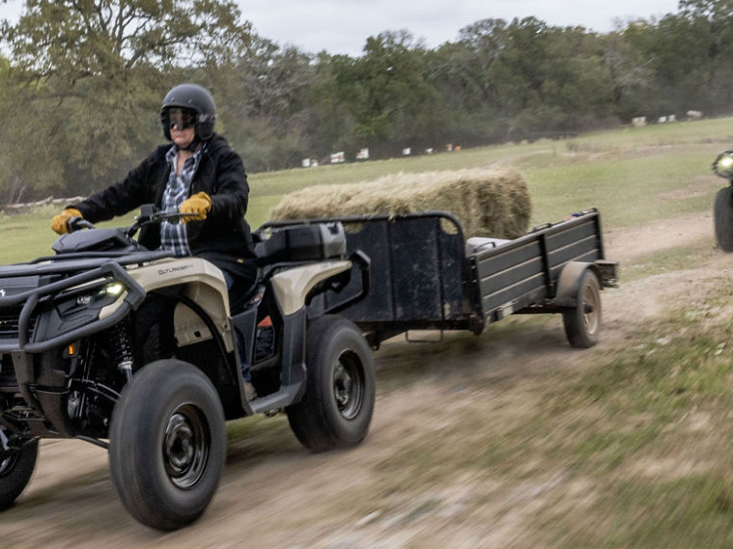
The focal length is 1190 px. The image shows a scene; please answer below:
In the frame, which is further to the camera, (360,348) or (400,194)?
(400,194)

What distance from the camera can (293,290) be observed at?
257 inches

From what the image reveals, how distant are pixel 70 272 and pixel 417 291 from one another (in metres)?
3.61

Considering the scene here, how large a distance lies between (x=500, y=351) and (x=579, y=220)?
1.27m

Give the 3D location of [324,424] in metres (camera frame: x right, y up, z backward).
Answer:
(-0.24, -0.81, -6.57)

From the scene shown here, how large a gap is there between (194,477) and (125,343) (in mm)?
697

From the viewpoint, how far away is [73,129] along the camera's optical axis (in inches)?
1676

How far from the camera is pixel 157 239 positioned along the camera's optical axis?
6.56 meters

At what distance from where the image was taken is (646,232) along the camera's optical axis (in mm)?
19301

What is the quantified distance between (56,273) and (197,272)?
2.45 ft

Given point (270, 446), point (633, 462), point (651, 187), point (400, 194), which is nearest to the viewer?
point (633, 462)

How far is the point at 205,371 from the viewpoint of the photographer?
20.0ft

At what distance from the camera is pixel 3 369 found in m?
5.26

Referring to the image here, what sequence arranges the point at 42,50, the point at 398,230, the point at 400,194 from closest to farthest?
the point at 398,230, the point at 400,194, the point at 42,50

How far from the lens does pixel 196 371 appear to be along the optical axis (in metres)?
5.43

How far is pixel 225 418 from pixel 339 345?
2.99 feet

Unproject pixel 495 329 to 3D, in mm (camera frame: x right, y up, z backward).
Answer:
(1128, -485, -11050)

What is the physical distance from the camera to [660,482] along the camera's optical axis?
18.3ft

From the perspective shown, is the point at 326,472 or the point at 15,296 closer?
the point at 15,296

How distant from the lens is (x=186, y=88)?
6617 millimetres

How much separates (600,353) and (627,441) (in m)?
2.90

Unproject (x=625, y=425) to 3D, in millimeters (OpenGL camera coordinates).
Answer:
(1361, -802, -6763)

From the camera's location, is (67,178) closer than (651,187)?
No
